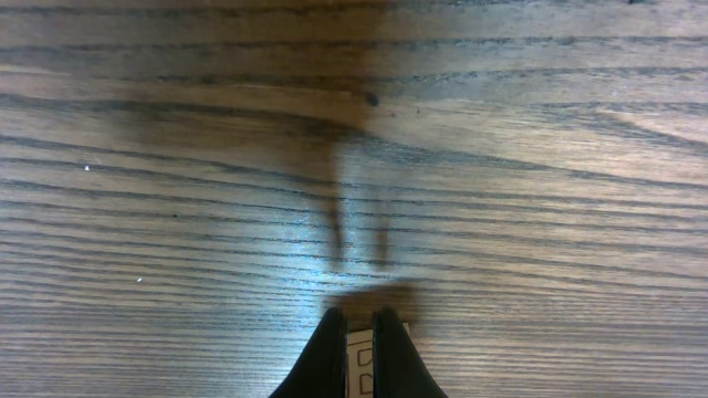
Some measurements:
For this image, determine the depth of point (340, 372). 0.072 m.
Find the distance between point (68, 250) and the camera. 0.098 m.
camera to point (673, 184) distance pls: 0.092 m.
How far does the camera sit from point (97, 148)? 0.082 m.
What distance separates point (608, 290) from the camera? 0.113 m.
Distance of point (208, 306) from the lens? 0.112 m.
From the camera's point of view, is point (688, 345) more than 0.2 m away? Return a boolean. False
